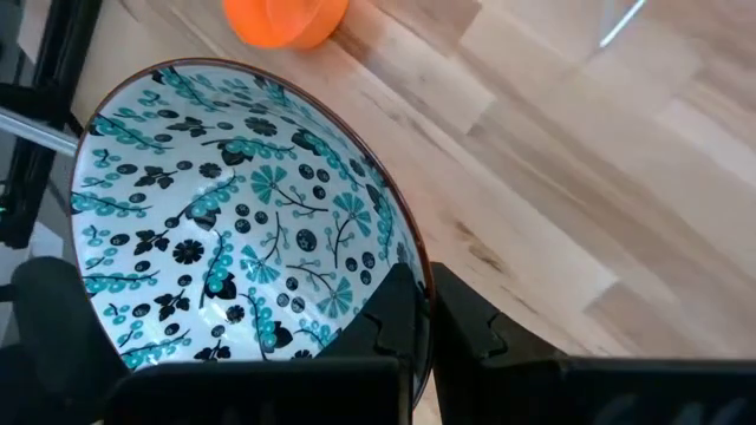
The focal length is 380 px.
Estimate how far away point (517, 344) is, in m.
0.062
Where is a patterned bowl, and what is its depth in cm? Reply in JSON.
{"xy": [245, 229], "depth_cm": 15.0}
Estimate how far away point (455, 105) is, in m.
0.296
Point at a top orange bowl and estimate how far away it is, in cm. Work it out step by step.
Pixel: (274, 24)
Edges: (230, 24), (337, 24)
Span in the image = 337 - 230 = 107 px
True span ≈ 9.6 cm
Depth = focal length * true span / span in the image = 380 * 9.6 / 107 = 34.1 cm
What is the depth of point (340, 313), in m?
0.139
